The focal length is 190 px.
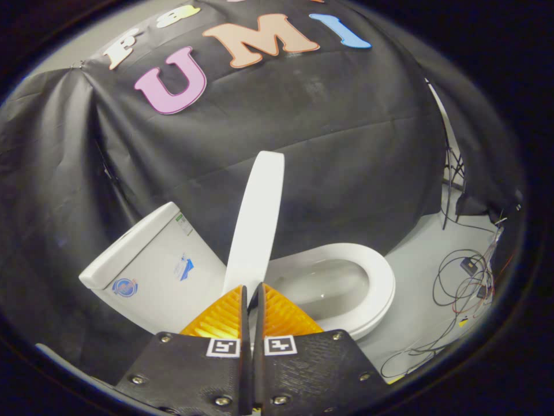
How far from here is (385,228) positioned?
768mm

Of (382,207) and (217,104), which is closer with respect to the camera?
(217,104)

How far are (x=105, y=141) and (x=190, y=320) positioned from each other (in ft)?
2.785

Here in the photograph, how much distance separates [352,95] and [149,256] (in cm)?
82.7

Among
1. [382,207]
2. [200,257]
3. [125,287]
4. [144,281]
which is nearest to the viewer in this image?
[125,287]

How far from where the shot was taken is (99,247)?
399 mm

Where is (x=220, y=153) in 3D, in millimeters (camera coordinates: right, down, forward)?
(-209, -240, 667)

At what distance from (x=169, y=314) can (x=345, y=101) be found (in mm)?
875

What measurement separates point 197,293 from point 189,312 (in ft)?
0.209

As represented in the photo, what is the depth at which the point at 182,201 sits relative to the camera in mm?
761

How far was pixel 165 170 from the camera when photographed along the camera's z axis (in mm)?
696

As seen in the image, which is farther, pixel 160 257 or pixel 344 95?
pixel 344 95

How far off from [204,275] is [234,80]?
0.761 metres

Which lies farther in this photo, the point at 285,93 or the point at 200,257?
the point at 285,93

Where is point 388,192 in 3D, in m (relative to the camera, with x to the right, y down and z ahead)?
(0.466, -0.077, 0.692)

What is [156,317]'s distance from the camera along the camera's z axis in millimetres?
249

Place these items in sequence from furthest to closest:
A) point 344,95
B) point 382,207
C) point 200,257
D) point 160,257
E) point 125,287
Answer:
point 382,207 → point 344,95 → point 200,257 → point 160,257 → point 125,287

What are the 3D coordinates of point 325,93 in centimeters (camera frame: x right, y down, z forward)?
(19.1, -46.5, 54.6)

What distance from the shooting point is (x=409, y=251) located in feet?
2.602

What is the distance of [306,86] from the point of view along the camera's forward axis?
1.771 feet

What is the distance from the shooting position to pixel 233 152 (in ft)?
2.177

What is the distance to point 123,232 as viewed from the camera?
0.514 metres

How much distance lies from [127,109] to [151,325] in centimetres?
96.8
